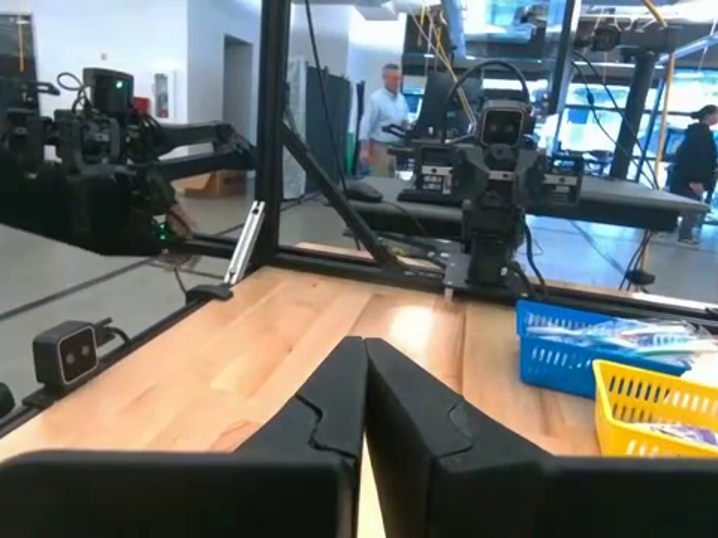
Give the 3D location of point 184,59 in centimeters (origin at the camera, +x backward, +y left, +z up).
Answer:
(-453.9, 167.0, 201.3)

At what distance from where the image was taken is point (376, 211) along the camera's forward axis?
1096 mm

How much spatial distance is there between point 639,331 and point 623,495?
0.57 metres

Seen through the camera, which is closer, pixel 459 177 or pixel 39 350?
pixel 39 350

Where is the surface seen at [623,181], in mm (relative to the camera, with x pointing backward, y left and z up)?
(-1355, -708, 235)

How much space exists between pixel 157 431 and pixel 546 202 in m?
0.47

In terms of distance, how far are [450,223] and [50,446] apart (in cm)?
88.5

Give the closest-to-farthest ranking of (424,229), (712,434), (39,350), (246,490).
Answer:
1. (246,490)
2. (39,350)
3. (712,434)
4. (424,229)

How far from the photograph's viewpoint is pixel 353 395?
0.08 metres

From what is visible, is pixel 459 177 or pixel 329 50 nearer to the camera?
pixel 459 177

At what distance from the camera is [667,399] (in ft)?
1.45

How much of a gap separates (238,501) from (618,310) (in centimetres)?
79.8

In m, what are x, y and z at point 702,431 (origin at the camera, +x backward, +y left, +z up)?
(-0.424, -0.288, -0.136)

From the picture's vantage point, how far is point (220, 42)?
15.764ft

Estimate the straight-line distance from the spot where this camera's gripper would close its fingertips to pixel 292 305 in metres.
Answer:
0.56

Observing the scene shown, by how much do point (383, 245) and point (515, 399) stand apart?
1.193 ft

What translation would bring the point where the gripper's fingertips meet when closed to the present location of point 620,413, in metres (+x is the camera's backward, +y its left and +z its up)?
(-0.344, -0.233, -0.111)

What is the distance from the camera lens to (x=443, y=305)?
0.72 m

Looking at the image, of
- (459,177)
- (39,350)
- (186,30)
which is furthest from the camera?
(186,30)

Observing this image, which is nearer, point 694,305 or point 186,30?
point 694,305

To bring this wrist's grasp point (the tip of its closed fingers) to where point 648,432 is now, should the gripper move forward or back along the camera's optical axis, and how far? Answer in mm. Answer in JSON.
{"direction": "forward", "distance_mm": 239}

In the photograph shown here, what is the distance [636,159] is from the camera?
1412 millimetres

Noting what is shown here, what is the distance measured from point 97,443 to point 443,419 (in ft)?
1.21

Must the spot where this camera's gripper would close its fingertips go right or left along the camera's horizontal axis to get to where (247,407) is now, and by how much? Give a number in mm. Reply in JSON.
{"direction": "left", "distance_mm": 101}

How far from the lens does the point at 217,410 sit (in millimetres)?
410

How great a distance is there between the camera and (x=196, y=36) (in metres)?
4.63

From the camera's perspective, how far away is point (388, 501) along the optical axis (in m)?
0.08
